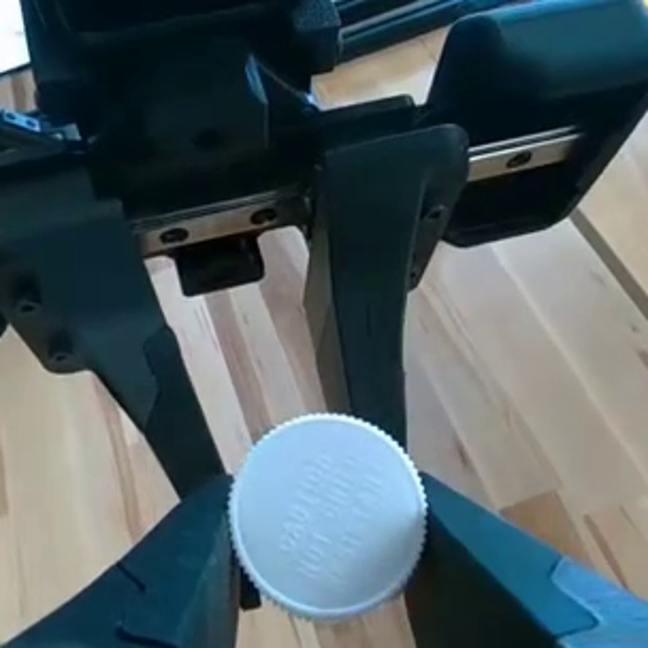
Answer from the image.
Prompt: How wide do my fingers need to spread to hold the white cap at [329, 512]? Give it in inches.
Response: 1.0in

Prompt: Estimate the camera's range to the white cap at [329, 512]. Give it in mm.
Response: 88mm

